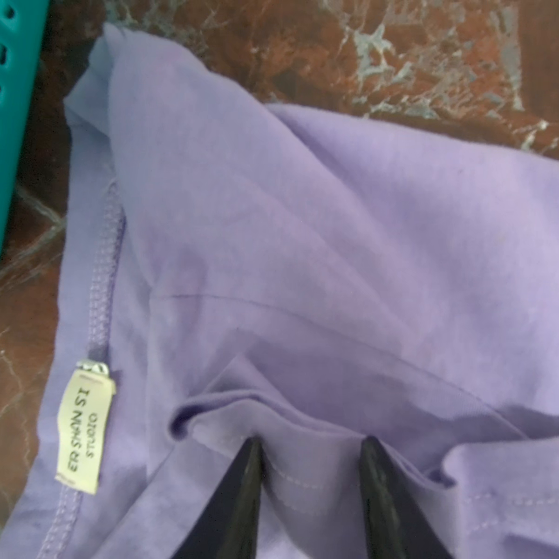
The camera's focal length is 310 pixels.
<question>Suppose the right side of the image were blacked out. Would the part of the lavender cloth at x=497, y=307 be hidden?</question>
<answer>Yes</answer>
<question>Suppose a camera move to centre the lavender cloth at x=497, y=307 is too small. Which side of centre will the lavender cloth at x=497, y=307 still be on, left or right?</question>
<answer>Right</answer>
